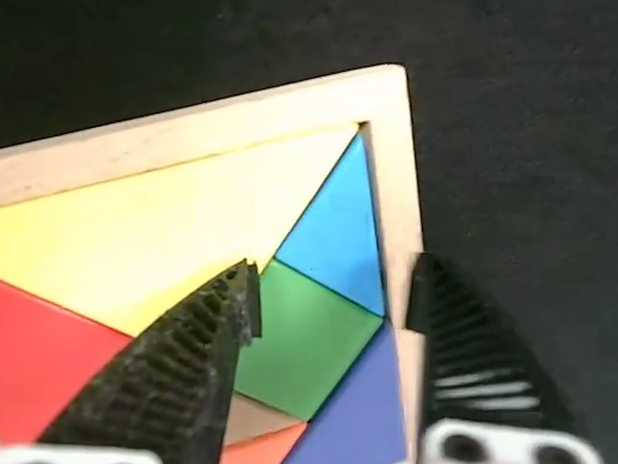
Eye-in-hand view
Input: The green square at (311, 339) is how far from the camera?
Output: 146 millimetres.
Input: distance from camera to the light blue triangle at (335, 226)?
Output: 139 millimetres.
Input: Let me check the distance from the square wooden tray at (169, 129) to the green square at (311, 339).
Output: 65 millimetres.
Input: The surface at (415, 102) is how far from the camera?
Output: 136 millimetres.
